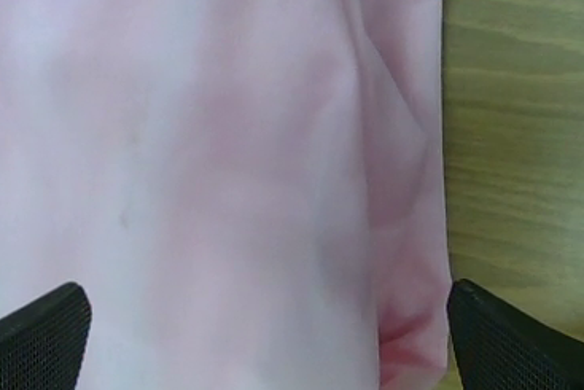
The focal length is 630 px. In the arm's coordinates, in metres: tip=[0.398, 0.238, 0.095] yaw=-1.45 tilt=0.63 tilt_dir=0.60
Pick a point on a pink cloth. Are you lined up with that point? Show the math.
Pink cloth: at (148, 85)
Going straight down, the gripper lands at: (313, 234)
Gap right in the image: about -0.055 m
Gap up in the image: about 0.042 m
Image right, in the arm's axes = (cos(yaw), sin(yaw)) = (cos(-1.45), sin(-1.45)) = (0.121, -0.993)
Image up, in the arm's axes = (-sin(yaw), cos(yaw)) = (0.993, 0.121)
Move = gap right * image right + gap up * image up = -0.055 * (0.121, -0.993) + 0.042 * (0.993, 0.121) = (0.035, 0.060) m
New position = tip + move = (0.398, 0.238) + (0.035, 0.060) = (0.433, 0.298) m
Length of the move = sqrt(0.035^2 + 0.060^2) = 0.069 m
Lined up (within 0.02 m)? 0.069 >= 0.02, so no
